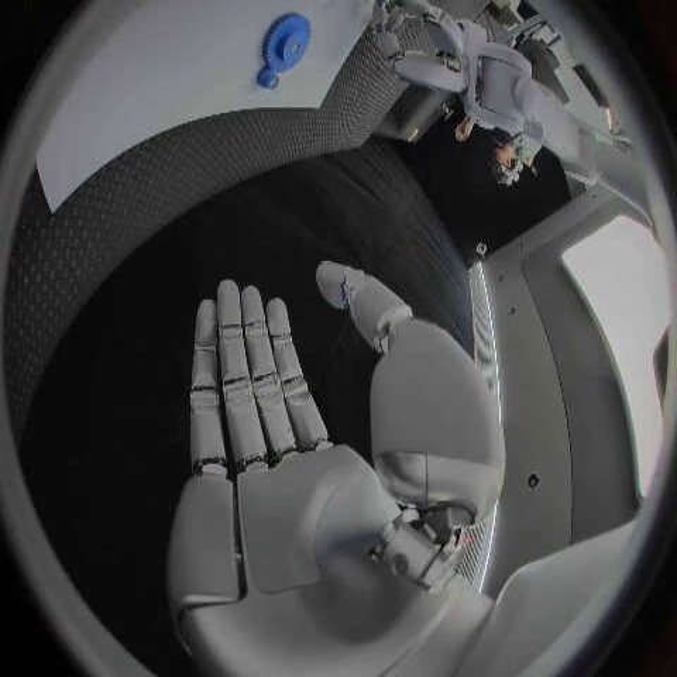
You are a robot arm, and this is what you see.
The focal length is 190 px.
Q1. What's the z-distance of point (186, 175) from the camera? Answer in meters. Digits only.
A1. 0.163

Q2. Estimate the camera's range to point (213, 161). Answer in meters. Digits only.
A2. 0.185

Q3. Compute the depth of point (198, 164) in camera coordinates. Answer in meters. Digits only.
A3. 0.166

Q4. Distance between point (213, 161) and point (186, 175) please
Answer in meters. Digits only.
A4. 0.042

